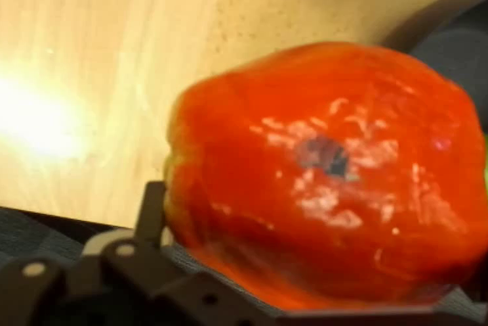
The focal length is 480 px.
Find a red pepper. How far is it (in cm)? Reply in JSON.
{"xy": [325, 204], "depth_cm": 11.2}
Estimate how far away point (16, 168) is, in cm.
28.2
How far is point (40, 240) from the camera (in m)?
1.377
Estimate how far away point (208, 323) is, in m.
0.081
